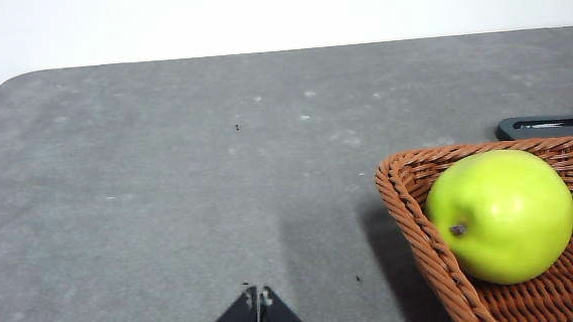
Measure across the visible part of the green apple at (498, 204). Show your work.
Physical span ≈ 7.1 cm
Opposite edges: (465, 158), (546, 270)
Apparent span = sqrt((546 - 465)^2 + (270 - 158)^2) = 138 px
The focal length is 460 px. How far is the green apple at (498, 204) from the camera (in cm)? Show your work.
Distance from the camera = focal length * physical span / apparent span = 460 * 7.1 / 138 = 23.7 cm
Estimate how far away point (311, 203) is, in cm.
37.2
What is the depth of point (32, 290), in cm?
30.6
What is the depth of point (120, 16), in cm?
66.2
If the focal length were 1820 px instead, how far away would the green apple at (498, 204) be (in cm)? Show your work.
Distance from the camera = focal length * physical span / apparent span = 1820 * 7.1 / 138 = 93.6 cm
